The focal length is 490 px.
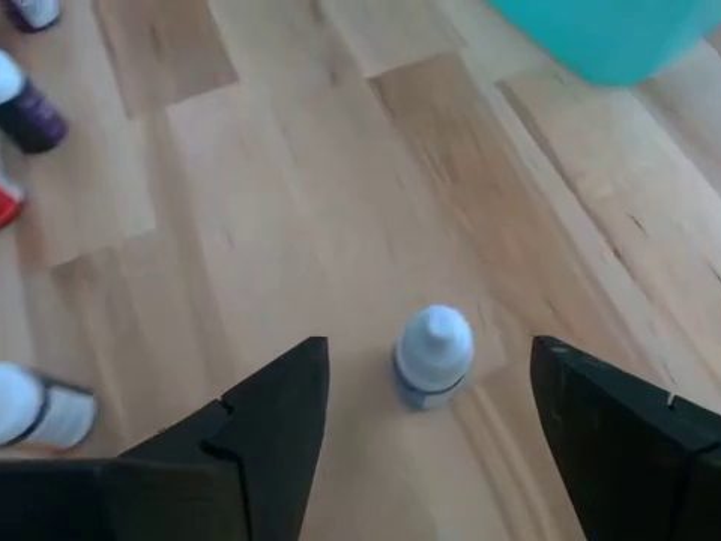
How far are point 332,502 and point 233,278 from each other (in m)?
0.07

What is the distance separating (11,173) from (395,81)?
0.14m

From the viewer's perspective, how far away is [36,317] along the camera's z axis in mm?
151

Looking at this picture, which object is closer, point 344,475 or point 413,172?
point 344,475

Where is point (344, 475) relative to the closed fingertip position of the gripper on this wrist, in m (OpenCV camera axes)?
(-0.020, 0.036, 0.021)

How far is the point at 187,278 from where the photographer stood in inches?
6.11

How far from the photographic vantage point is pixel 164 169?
0.17 metres

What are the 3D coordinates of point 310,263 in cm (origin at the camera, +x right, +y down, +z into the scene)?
(-1.6, -0.2, 15.6)

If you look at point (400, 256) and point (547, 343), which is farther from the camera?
point (400, 256)

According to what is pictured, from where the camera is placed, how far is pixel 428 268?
15.4 centimetres

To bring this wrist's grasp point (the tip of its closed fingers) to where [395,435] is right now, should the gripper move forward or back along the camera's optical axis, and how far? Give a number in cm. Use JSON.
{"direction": "forward", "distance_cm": 2.5}

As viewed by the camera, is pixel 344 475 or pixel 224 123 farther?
pixel 224 123

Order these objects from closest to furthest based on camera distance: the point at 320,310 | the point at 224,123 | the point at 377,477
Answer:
the point at 377,477, the point at 320,310, the point at 224,123

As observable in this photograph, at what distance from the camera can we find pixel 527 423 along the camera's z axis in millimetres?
133

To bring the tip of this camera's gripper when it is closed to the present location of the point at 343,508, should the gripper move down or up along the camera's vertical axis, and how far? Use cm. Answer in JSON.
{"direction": "down", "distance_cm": 4.3}

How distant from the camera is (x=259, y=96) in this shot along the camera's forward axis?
0.18m

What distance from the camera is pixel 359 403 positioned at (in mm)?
137

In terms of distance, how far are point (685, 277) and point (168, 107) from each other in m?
0.19

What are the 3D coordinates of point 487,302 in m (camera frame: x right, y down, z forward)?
(0.039, 0.010, 0.148)

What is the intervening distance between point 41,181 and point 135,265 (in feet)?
0.17

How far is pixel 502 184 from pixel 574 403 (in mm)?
98

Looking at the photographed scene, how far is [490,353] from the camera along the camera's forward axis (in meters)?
0.14

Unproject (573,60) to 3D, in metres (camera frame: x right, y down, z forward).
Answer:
(0.082, -0.081, 0.183)

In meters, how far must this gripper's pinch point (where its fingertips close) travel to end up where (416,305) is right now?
0.04

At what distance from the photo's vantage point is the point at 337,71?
190mm

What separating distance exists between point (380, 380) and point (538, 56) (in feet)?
0.47

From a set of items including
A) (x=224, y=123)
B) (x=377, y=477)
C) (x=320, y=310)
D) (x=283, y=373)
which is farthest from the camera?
(x=224, y=123)
